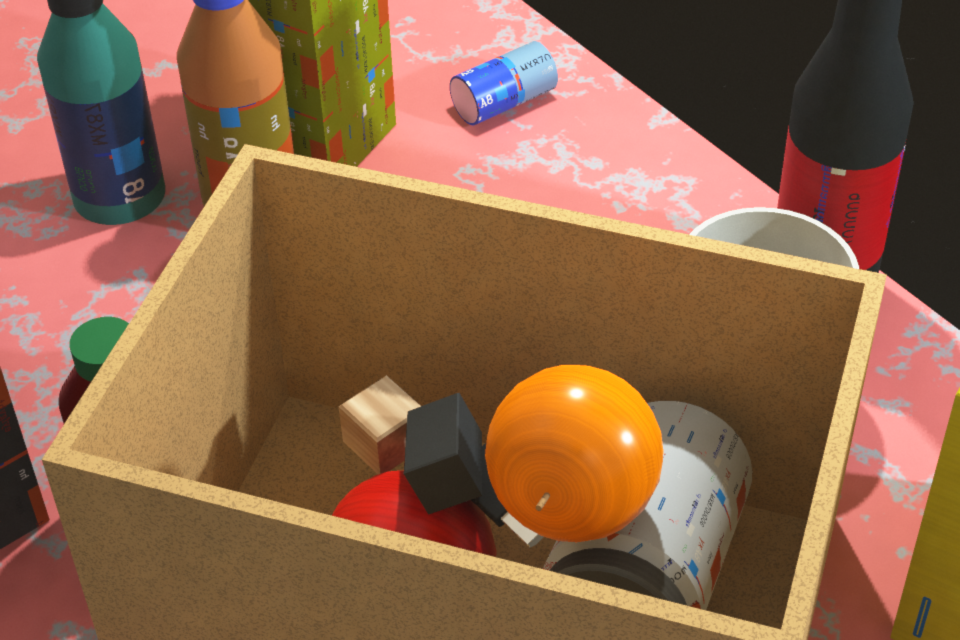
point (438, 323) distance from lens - 84.4 centimetres
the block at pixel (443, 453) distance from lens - 74.8 centimetres
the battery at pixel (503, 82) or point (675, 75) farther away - point (675, 75)
